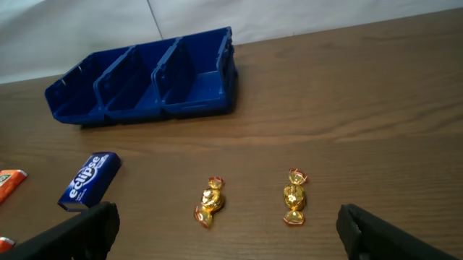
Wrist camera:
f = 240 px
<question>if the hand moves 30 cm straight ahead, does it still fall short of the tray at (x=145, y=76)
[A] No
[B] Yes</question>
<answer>B</answer>
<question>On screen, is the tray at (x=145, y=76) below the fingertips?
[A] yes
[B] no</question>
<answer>B</answer>
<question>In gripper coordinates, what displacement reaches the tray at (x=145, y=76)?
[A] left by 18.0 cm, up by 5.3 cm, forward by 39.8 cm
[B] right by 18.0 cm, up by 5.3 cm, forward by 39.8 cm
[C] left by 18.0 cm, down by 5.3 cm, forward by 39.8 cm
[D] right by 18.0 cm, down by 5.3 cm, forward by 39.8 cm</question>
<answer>C</answer>
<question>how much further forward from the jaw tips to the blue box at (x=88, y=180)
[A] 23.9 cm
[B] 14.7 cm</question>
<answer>B</answer>
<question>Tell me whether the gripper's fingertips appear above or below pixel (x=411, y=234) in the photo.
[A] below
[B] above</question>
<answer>B</answer>
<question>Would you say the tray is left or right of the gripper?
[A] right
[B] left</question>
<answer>B</answer>
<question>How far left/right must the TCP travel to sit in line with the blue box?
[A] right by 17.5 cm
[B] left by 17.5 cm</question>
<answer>B</answer>
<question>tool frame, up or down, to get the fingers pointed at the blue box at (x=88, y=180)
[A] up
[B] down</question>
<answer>B</answer>
